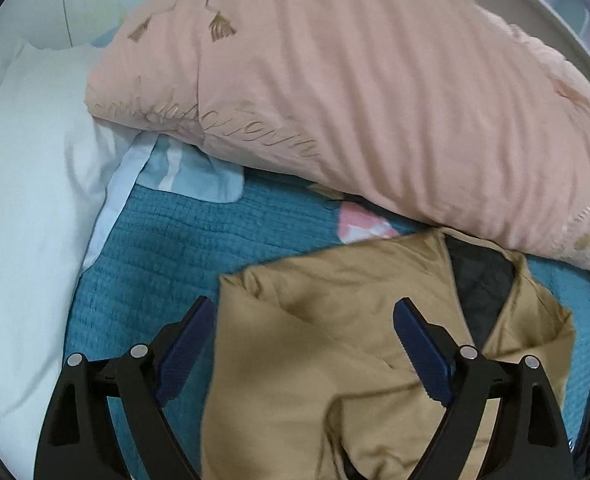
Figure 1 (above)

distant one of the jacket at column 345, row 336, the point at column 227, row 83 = jacket at column 345, row 336
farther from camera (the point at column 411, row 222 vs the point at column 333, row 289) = point at column 411, row 222
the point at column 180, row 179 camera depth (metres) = 0.22
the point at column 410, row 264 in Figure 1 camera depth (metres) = 0.20
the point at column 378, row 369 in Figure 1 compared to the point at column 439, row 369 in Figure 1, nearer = point at column 439, row 369 in Figure 1
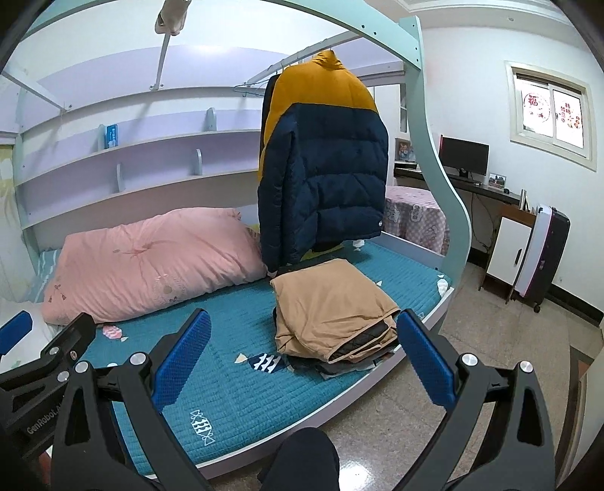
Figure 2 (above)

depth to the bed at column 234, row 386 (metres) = 0.47
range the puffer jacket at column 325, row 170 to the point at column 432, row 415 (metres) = 1.10
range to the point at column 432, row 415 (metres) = 0.68
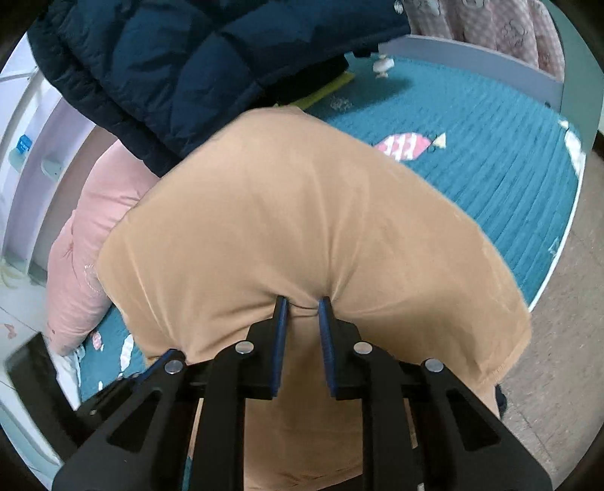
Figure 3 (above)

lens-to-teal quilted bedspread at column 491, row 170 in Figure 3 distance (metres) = 0.21
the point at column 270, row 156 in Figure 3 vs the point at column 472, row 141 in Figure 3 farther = point at column 472, row 141 in Figure 3
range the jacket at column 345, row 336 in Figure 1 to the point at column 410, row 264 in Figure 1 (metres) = 0.08
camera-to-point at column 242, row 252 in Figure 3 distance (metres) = 0.13
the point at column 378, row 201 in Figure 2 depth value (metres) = 0.88
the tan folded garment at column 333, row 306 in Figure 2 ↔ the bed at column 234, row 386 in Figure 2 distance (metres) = 0.31
